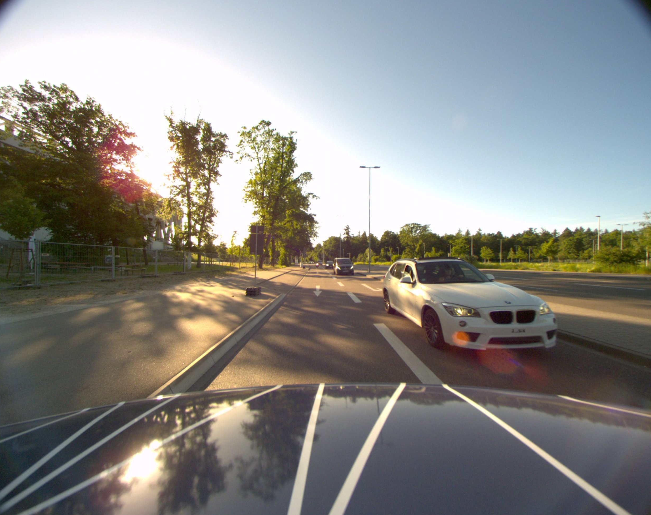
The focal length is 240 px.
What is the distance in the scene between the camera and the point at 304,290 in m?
14.0

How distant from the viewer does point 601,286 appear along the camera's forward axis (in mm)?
12909

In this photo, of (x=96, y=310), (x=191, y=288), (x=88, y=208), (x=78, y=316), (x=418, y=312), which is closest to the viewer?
(x=418, y=312)

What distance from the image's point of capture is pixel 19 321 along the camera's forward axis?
5633 mm

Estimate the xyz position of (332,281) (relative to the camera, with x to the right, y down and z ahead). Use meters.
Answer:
(0.57, 1.96, 19.29)

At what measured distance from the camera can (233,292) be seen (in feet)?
39.1

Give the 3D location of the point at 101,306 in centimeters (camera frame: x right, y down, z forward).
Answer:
(-725, 160, 766)

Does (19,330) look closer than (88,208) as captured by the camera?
Yes

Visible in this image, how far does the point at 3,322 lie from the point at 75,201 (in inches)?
924

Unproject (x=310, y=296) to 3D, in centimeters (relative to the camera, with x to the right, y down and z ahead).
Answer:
(-72, 189, 1156)

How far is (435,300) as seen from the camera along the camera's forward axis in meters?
4.49

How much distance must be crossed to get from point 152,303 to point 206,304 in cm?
191

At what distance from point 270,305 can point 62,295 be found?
328 inches

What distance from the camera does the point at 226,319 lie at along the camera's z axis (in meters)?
6.35

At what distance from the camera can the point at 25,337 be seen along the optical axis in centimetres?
466

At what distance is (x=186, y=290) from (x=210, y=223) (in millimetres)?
24541

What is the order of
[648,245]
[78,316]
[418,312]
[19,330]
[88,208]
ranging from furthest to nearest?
[88,208] → [648,245] → [78,316] → [19,330] → [418,312]

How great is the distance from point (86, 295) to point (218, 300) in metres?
5.40

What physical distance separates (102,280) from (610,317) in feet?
75.2

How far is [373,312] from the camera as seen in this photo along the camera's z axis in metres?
7.60

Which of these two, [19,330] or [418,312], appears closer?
[418,312]

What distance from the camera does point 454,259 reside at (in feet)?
149
